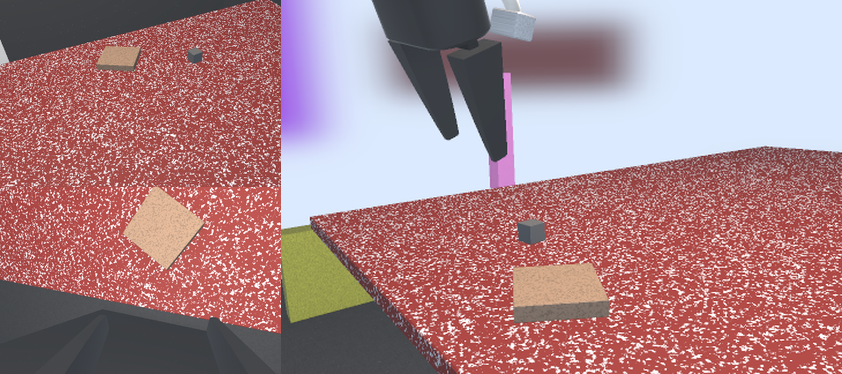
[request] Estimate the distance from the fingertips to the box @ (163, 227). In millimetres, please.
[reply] 240 millimeters.
